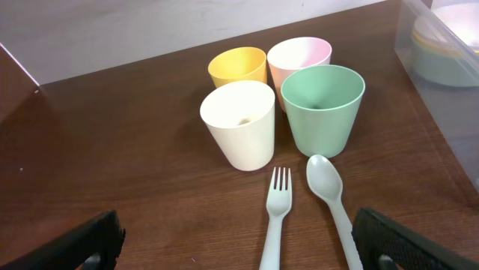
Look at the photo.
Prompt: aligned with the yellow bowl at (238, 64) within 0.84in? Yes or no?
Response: yes

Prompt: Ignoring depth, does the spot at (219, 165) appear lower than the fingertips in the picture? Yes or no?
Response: No.

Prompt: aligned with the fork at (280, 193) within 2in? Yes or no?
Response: no

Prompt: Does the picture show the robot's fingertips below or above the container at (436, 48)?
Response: In the picture, the robot's fingertips are below the container at (436, 48).

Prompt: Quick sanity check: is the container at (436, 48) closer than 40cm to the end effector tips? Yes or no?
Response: yes

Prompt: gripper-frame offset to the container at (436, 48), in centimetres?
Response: Move the gripper 20.0cm to the right, 4.4cm up and 18.9cm forward.

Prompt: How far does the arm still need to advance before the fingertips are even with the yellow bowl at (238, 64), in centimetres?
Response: The yellow bowl at (238, 64): 28.4cm.

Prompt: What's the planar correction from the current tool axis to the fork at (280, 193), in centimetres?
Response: In the gripper's own frame, pointing the fingers straight at the fork at (280, 193) calls for a shift of 4.2cm to the right and 9.4cm down.

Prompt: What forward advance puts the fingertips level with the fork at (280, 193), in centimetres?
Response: 13.1cm in the pointing direction.

